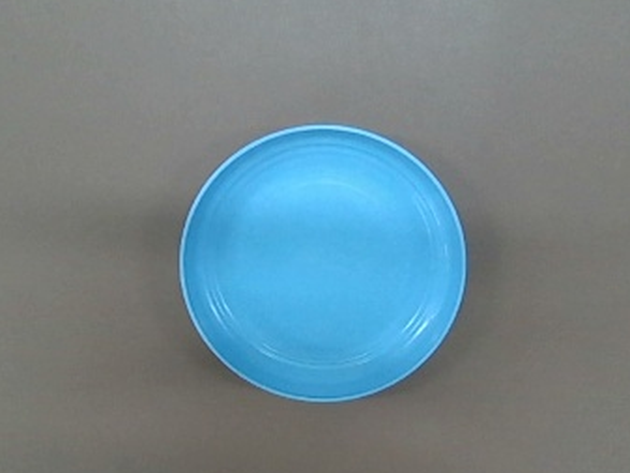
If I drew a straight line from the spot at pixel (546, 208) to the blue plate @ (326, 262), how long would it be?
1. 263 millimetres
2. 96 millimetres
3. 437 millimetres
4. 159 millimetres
4.
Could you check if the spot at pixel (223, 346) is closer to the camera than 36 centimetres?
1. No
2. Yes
1.
